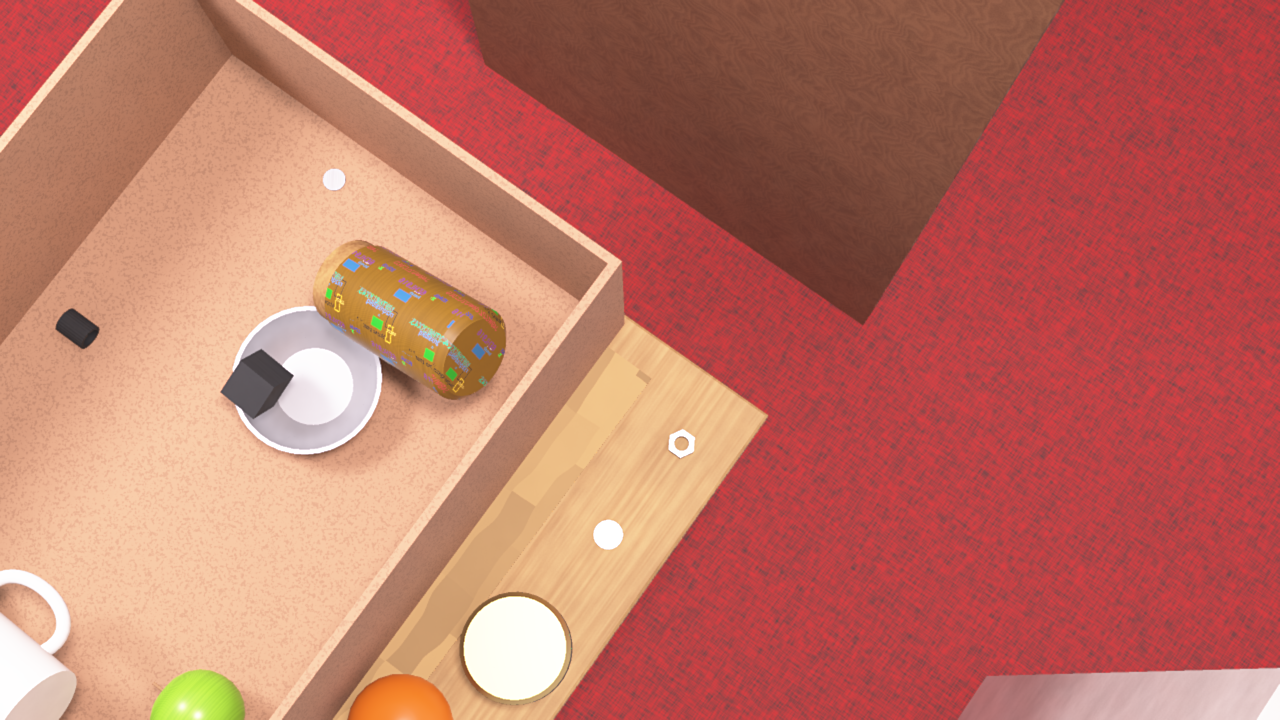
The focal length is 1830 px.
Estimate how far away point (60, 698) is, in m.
1.311
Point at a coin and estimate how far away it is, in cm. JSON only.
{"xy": [608, 534], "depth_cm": 143.8}
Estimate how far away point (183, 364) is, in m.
1.461
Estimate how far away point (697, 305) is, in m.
2.198
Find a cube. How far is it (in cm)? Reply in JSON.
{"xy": [256, 383], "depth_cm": 138.7}
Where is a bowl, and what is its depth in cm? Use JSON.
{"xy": [317, 385], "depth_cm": 145.3}
